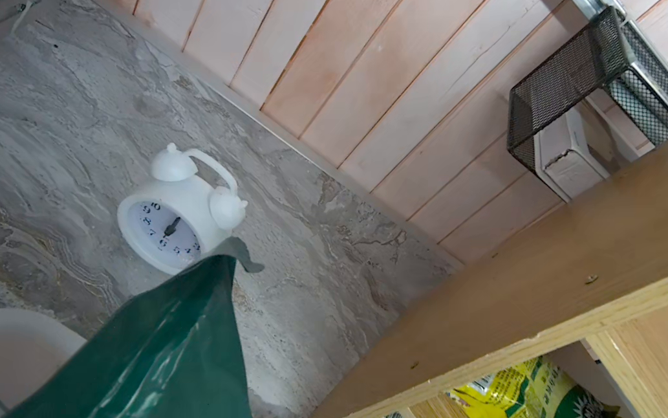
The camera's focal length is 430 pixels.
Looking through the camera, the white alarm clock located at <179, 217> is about 39.7 cm away.
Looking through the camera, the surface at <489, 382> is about 29.5 cm away.
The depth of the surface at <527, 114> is 42.0 cm.
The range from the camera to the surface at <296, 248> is 53.2 cm.
